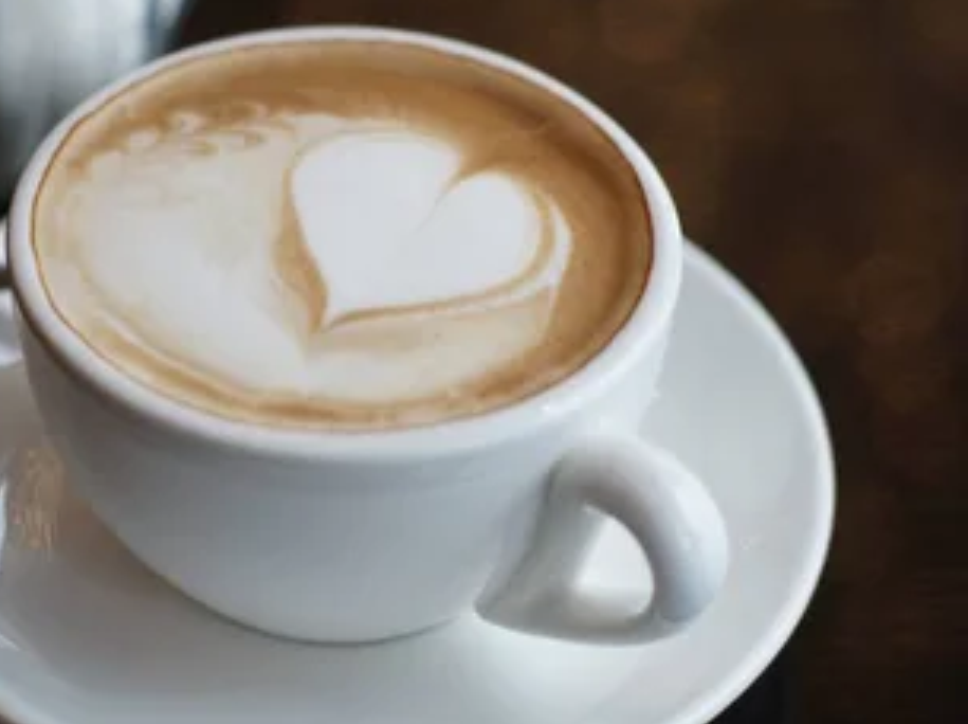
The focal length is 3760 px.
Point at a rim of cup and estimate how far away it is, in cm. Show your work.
Pixel: (350, 439)
Opposite edges: (14, 274), (674, 293)
Apparent size = √((674 - 14)² + (293 - 274)²) = 660 px
Physical size ≈ 10.1 cm
Distance = focal length · physical size / apparent size = 3760 · 10.1 / 660 = 57.5 cm
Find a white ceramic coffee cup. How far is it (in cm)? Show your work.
Pixel: (388, 484)
Opposite edges: (46, 420), (718, 516)
Apparent size = √((718 - 46)² + (516 - 420)²) = 679 px
Physical size ≈ 10.4 cm
Distance = focal length · physical size / apparent size = 3760 · 10.4 / 679 = 57.6 cm
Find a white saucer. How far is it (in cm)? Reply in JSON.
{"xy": [268, 697], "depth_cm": 59.3}
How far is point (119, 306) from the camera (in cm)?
59.5
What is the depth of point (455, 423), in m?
0.57
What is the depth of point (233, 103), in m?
0.64
